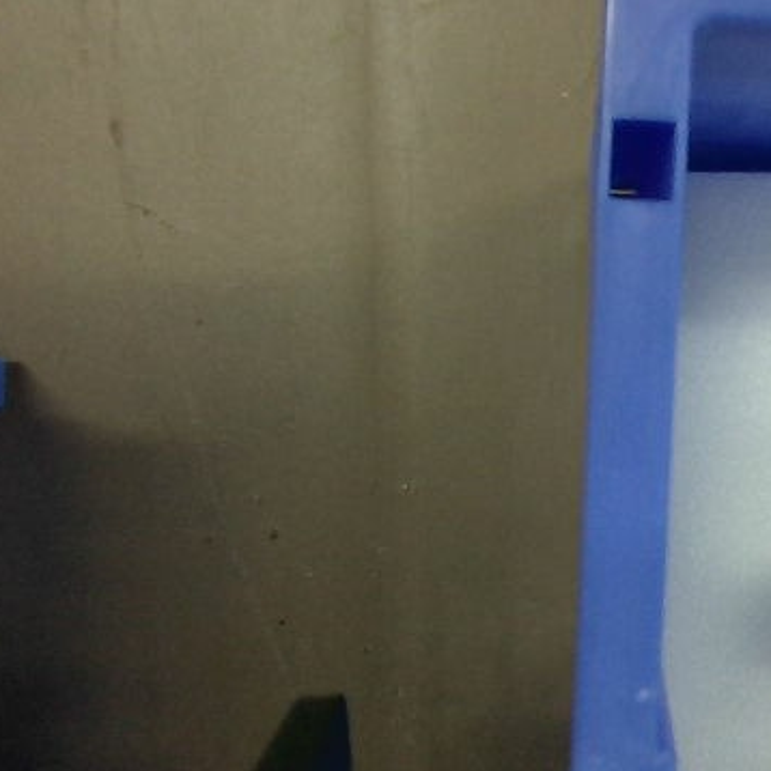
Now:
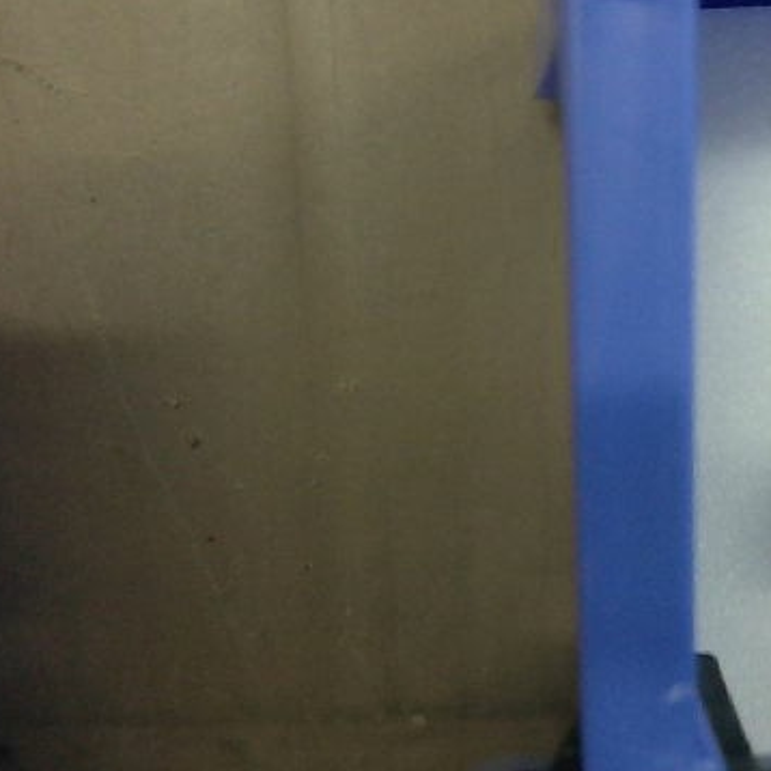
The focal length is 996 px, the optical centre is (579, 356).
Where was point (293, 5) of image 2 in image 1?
[378, 164]
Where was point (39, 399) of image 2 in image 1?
[140, 494]
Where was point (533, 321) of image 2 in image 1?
[571, 433]
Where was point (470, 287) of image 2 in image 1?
[518, 402]
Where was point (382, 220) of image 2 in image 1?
[444, 344]
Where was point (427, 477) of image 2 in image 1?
[475, 569]
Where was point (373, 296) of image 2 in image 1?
[434, 408]
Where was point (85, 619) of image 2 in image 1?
[164, 693]
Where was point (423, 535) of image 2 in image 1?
[469, 622]
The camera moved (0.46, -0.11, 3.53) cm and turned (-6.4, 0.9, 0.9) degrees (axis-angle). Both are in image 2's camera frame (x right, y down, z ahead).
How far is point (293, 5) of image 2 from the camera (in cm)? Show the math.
Same point in image 1: (378, 164)
Lens distortion: small
With the camera's turn undone = (378, 164) rotated by (6.4, -0.9, -0.9) degrees = (352, 48)
Shift in x = 352 - 293 = 59 px
Pixels from centre = 352 - 579 = -227 px
Depth = (focal length * move right - pixels from centre * move ahead) / shift = (996 * 0.46 - (-227) * 3.53) / 59 = (458.16 - (-801.31)) / 59 = 1259.47 / 59 = 21.3 cm
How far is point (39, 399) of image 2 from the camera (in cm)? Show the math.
Same point in image 1: (140, 494)
Lens distortion: small
With the camera's turn undone = (140, 494) rotated by (6.4, -0.9, -0.9) degrees = (127, 389)
Shift in x = 127 - 39 = 88 px
Pixels from centre = 127 - 579 = -452 px
Depth = (focal length * move right - pixels from centre * move ahead) / shift = (996 * 0.46 - (-452) * 3.53) / 88 = (458.16 - (-1595.56)) / 88 = 2053.72 / 88 = 23.3 cm
